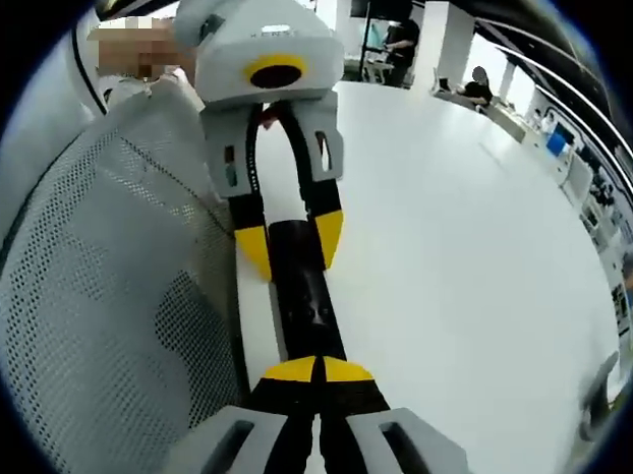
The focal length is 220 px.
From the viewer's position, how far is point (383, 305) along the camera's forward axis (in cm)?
15.7

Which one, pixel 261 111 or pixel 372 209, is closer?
pixel 261 111

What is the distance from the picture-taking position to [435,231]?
0.680 ft

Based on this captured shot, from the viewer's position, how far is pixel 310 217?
0.154 meters

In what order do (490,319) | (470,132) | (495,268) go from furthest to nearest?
(470,132) → (495,268) → (490,319)

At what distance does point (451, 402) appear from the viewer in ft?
0.345

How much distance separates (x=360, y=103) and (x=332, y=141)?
0.427 meters

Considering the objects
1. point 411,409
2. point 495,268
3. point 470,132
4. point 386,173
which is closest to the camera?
point 411,409

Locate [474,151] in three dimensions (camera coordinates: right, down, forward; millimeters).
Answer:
(360, -205, 366)

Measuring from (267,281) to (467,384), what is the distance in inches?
7.61

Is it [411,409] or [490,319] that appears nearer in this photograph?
[411,409]

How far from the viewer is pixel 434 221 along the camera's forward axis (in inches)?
8.52

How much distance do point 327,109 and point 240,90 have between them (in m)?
0.060

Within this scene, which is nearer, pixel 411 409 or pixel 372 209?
pixel 411 409

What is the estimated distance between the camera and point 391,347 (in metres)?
0.137

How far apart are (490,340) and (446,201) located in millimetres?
175

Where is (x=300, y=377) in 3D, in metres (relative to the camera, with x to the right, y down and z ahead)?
(-0.007, 0.060, 0.077)

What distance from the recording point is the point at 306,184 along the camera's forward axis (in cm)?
14.6

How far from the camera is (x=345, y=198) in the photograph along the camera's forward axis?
0.227 meters

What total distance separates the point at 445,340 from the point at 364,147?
10.77 inches

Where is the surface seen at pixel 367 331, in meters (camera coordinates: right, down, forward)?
(0.038, 0.069, 0.145)

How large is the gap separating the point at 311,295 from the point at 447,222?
0.179 m

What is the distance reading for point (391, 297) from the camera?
0.531 feet
